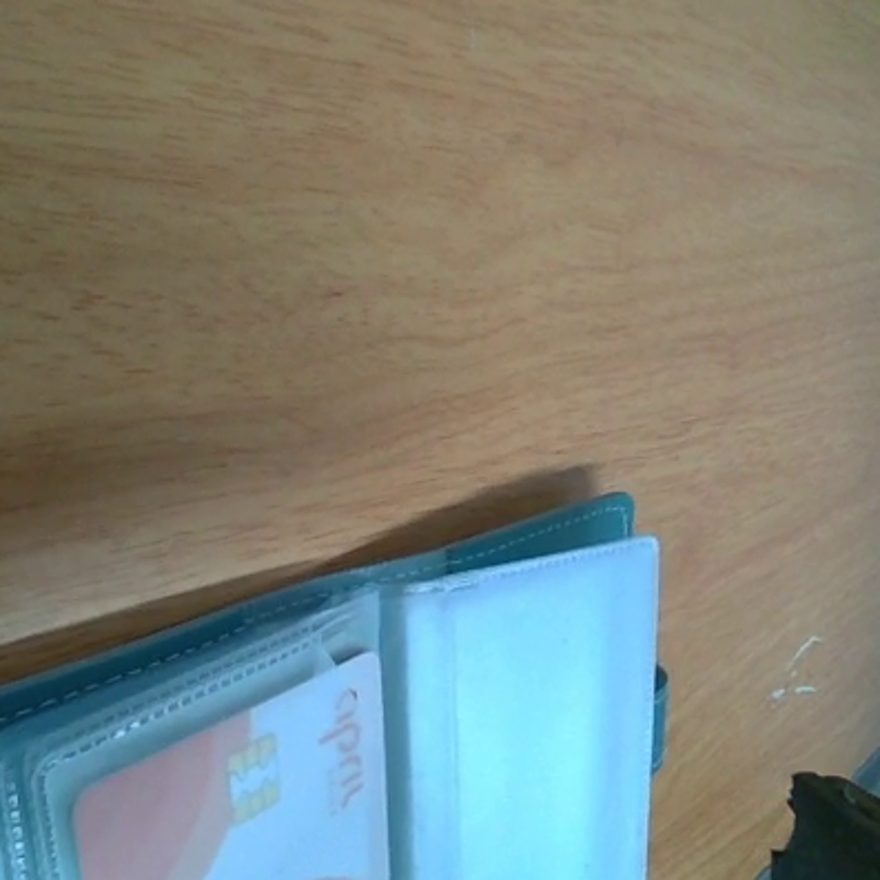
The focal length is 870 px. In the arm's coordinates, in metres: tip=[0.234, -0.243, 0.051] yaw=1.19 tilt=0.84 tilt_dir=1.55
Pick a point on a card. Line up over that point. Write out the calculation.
Card: pixel (249, 876)
Where the gripper would land: (214, 739)
Offset right in the picture ≈ 0.005 m
Offset up in the picture ≈ -0.023 m
Picture right, in the arm's axes = (cos(yaw), sin(yaw)) = (cos(1.19), sin(1.19)) = (0.372, 0.928)
Picture up, in the arm's axes = (-sin(yaw), cos(yaw)) = (-0.928, 0.372)
Move = offset right · picture right + offset up · picture up = 0.005 · (0.372, 0.928) + (-0.023) · (-0.928, 0.372) = (0.023, -0.004) m
Target = tip + move = (0.234, -0.243) + (0.023, -0.004) = (0.257, -0.247) m
Distance to move = √(0.023² + (-0.004)²) = 0.023 m
Lined up before moving (within 0.02 m)? 0.023 ≥ 0.02, so no
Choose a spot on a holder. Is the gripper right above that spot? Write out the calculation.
Holder: pixel (537, 765)
Where the gripper would land: (214, 739)
Offset right in the picture ≈ 0.069 m
Offset up in the picture ≈ -0.026 m
Picture right, in the arm's axes = (cos(yaw), sin(yaw)) = (cos(1.19), sin(1.19)) = (0.372, 0.928)
Picture up, in the arm's axes = (-sin(yaw), cos(yaw)) = (-0.928, 0.372)
Move = offset right · picture right + offset up · picture up = 0.069 · (0.372, 0.928) + (-0.026) · (-0.928, 0.372) = (0.050, 0.054) m
Target = tip + move = (0.234, -0.243) + (0.050, 0.054) = (0.284, -0.189) m
Distance to move = √(0.050² + 0.054²) = 0.074 m
Lined up (within 0.02 m)? 0.074 ≥ 0.02, so no
